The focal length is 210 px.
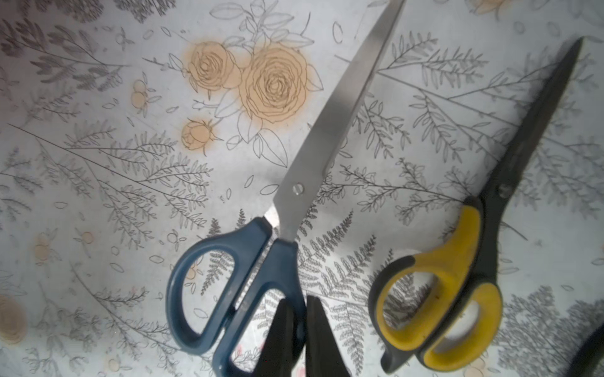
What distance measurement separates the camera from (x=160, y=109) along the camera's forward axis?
0.13 meters

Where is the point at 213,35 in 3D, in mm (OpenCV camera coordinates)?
(-51, -85, 126)

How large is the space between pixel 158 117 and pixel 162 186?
41 millimetres

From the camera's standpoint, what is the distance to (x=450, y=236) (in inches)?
4.67

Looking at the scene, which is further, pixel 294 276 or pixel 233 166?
pixel 233 166

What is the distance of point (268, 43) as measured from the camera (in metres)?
0.12

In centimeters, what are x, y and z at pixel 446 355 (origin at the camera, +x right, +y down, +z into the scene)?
(8.3, 8.7, 11.8)

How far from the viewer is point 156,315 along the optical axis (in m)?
0.15

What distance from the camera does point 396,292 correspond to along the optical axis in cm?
12.5

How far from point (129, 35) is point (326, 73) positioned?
12.7 centimetres

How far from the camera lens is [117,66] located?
0.14 m

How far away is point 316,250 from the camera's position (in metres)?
0.13

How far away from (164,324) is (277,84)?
168 millimetres

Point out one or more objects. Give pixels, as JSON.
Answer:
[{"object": "blue-handled scissors", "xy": [296, 189]}]

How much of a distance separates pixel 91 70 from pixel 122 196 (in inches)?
3.14

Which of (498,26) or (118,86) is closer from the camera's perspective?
(498,26)

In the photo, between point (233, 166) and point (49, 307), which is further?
point (49, 307)

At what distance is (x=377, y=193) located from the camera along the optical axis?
121 millimetres
